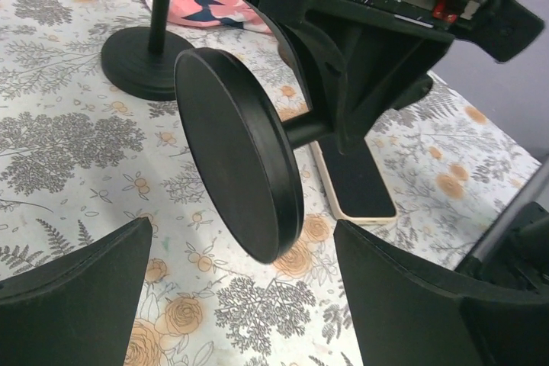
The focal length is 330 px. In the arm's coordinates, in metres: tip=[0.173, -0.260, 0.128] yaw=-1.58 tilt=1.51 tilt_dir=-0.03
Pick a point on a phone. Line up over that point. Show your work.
Phone: at (361, 202)
Where the gripper would land: (244, 227)
Gap right in the picture ≈ 0.156 m
Gap up in the picture ≈ 0.113 m
Picture right, in the arm's axes = (cos(yaw), sin(yaw)) = (cos(-1.58), sin(-1.58)) = (-0.009, -1.000)
Picture up, in the arm's axes = (-sin(yaw), cos(yaw)) = (1.000, -0.009)
Move = gap right × picture right + gap up × picture up = 0.156 × (-0.009, -1.000) + 0.113 × (1.000, -0.009) = (0.112, -0.157) m
New position = tip + move = (0.173, -0.260) + (0.112, -0.157) = (0.285, -0.417) m
Distance to move = √(0.112² + (-0.157)²) = 0.193 m
Lined up before moving (within 0.02 m)? 0.193 ≥ 0.02, so no
